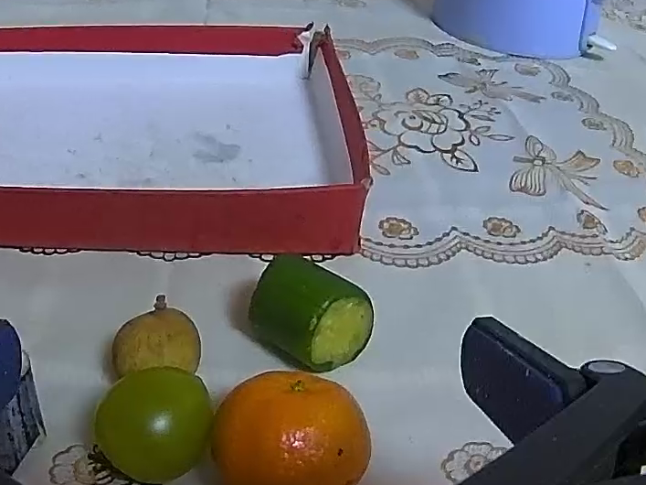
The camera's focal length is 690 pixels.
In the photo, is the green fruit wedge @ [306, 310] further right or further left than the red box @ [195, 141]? right
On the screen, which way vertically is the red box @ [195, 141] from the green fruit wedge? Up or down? up
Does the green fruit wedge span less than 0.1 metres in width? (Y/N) Y
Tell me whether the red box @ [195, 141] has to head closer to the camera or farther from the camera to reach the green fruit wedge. closer
